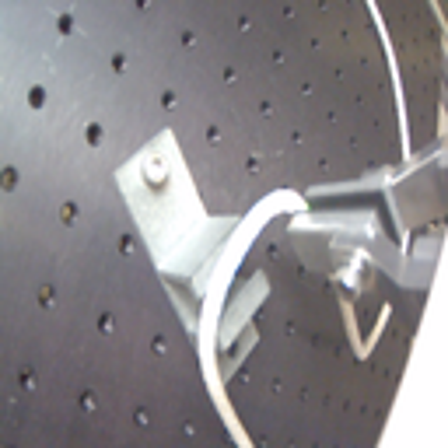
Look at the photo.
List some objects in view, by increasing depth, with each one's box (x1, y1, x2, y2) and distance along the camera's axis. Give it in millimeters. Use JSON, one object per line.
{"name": "silver screw", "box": [140, 154, 168, 189], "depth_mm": 143}
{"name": "metal bracket", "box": [116, 130, 270, 382], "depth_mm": 151}

